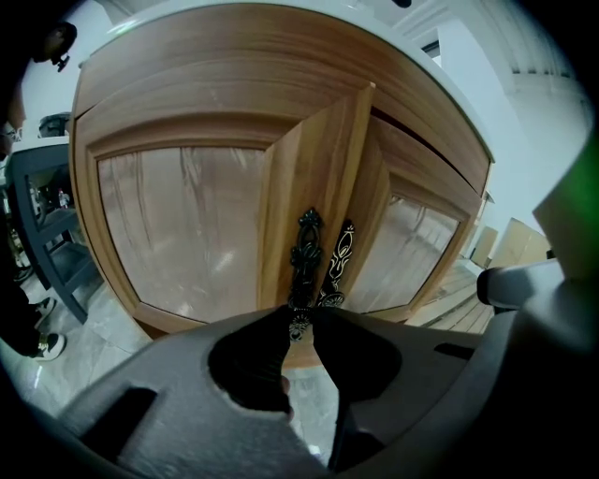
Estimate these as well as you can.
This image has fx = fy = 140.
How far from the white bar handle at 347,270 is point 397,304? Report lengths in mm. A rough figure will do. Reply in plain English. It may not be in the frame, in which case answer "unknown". unknown
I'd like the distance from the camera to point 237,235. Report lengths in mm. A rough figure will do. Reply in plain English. Point 237,235 is at a depth of 113 mm.
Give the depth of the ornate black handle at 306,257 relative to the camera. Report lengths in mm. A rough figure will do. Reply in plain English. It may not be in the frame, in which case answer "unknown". The distance between the lens and the ornate black handle at 306,257 is 103 mm.
